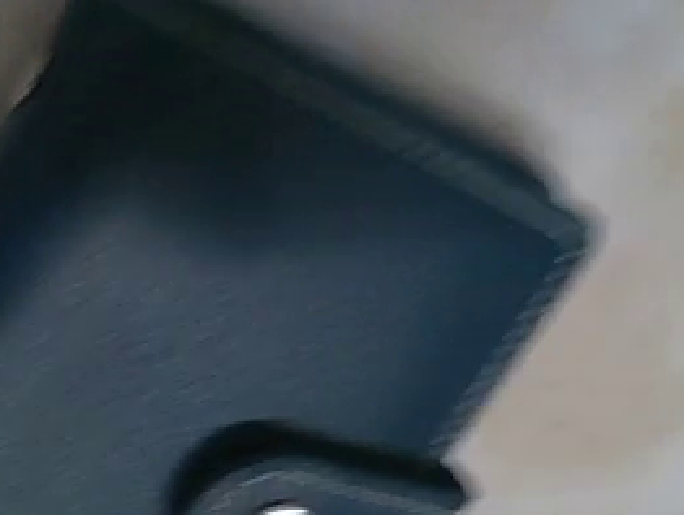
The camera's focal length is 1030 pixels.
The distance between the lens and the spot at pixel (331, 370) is 128 mm.
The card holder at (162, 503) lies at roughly 126 mm from the camera.
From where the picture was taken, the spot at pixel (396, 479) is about 137 mm away.
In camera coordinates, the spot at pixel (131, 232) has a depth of 109 mm.
